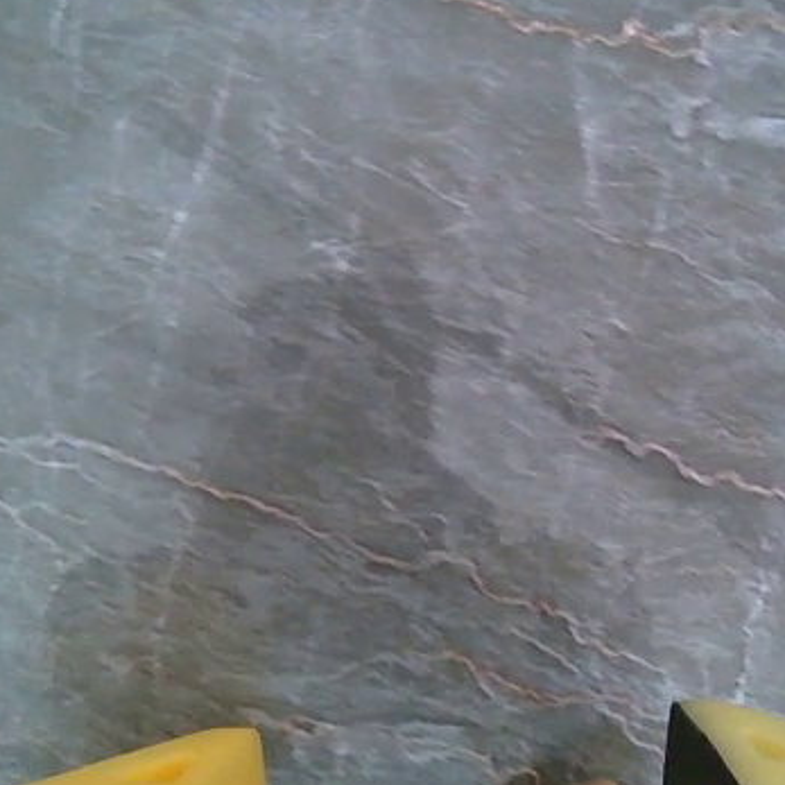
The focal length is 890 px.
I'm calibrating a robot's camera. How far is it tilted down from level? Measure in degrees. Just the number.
85

